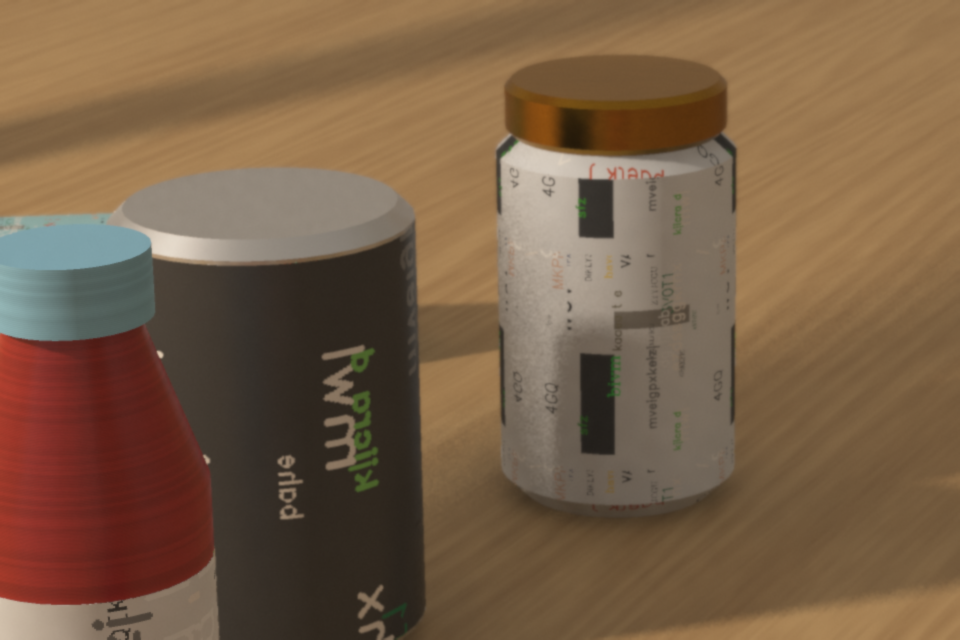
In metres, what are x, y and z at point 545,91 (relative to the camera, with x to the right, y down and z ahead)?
(0.017, -0.061, 0.772)

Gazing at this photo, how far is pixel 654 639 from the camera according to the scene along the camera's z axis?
718mm

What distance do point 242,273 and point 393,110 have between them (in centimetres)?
60.2

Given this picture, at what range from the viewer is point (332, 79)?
4.335ft

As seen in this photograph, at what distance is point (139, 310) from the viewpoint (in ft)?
1.708

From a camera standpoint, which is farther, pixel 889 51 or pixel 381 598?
pixel 889 51

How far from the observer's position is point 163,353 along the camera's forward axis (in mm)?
678

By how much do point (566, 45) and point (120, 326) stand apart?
880 mm

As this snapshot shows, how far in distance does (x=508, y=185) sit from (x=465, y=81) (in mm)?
536

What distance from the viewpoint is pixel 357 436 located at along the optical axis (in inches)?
26.96

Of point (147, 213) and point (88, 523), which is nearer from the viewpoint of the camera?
point (88, 523)

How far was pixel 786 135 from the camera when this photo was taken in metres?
1.205

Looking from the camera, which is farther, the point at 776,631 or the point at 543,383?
the point at 543,383

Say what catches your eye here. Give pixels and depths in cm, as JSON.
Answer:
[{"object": "jar", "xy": [617, 284], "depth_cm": 77.0}]

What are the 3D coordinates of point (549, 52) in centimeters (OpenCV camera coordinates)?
(3.3, -12.6, 136.7)

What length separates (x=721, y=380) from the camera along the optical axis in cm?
79.4

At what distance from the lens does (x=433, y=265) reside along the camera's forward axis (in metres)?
1.033

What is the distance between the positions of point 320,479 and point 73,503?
0.559 feet
